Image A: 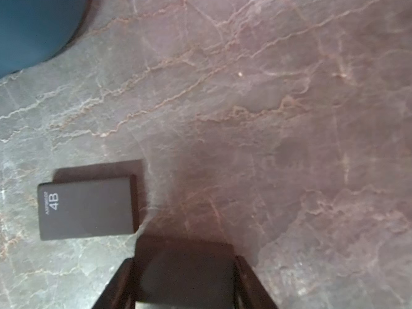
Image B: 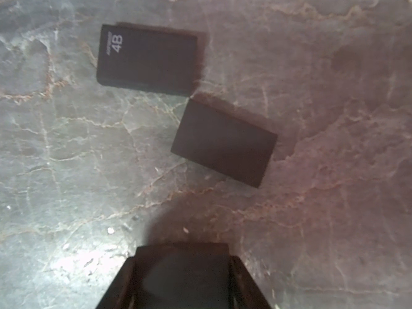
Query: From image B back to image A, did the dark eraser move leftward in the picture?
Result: yes
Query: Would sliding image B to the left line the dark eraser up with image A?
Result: yes
